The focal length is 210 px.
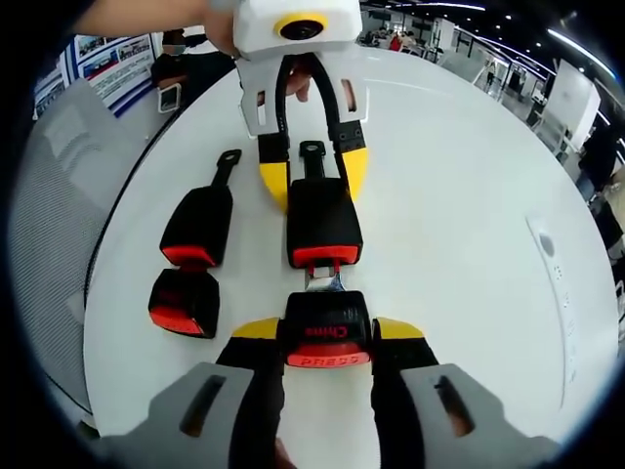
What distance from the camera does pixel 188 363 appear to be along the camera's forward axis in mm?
106

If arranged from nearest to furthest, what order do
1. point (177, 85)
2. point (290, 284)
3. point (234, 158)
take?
point (290, 284)
point (234, 158)
point (177, 85)

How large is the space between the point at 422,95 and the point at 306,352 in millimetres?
527

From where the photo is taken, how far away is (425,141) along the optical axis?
0.817 feet

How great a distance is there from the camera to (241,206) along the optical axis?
0.19m

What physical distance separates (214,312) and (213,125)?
312 mm

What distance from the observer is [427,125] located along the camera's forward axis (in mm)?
275

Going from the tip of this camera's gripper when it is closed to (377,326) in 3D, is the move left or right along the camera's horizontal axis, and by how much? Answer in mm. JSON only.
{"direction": "right", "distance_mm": 27}

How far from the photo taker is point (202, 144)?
256 millimetres

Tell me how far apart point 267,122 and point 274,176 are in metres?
0.04

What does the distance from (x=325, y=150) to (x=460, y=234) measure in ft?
0.57

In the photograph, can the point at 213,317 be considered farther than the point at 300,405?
Yes

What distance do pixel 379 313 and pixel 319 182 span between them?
108 mm

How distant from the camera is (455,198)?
0.646 feet

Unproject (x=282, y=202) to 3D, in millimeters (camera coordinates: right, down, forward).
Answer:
(-29, -25, 165)

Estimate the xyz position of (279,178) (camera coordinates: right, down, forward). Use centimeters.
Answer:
(-3.0, -4.3, 15.3)

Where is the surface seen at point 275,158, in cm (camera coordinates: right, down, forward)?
(-3.2, -5.6, 14.5)

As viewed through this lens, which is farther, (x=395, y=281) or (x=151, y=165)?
(x=151, y=165)

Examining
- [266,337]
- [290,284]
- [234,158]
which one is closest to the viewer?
[266,337]

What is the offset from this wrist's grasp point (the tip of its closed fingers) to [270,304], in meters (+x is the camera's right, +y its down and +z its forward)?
(-0.038, -0.012, 0.012)

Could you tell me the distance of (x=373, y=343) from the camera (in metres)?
0.09

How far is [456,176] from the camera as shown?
0.708 ft

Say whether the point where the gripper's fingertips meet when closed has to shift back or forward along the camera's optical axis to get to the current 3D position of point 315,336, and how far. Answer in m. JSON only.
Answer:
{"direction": "back", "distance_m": 0.027}

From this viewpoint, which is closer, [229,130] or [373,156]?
[373,156]

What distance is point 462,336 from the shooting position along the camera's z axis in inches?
4.72

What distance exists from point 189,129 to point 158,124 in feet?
6.21

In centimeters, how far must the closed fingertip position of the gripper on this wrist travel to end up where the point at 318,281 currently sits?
3.2
